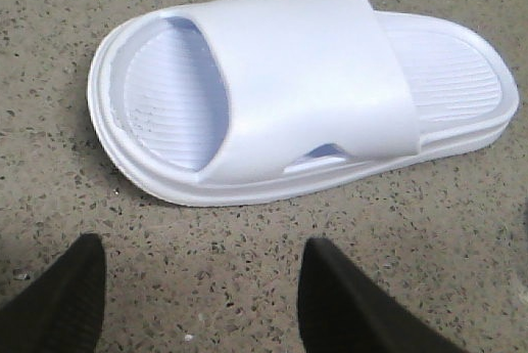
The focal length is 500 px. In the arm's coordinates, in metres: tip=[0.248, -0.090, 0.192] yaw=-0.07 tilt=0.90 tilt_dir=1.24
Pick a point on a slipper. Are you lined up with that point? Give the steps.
Slipper: at (294, 91)
Going straight down, the gripper lands at: (128, 319)
Error right in the image ≈ 0.048 m
Error up in the image ≈ 0.082 m
Image right, in the arm's axes = (cos(yaw), sin(yaw)) = (cos(-0.07), sin(-0.07)) = (0.998, -0.070)
Image up, in the arm's axes = (-sin(yaw), cos(yaw)) = (0.070, 0.998)
Move = error right * image right + error up * image up = 0.048 * (0.998, -0.070) + 0.082 * (0.070, 0.998) = (0.054, 0.078) m
Goal = tip + move = (0.248, -0.090) + (0.054, 0.078) = (0.302, -0.012) m
Length of the move = sqrt(0.054^2 + 0.078^2) = 0.095 m
Lined up (within 0.02 m)? 0.095 >= 0.02, so no
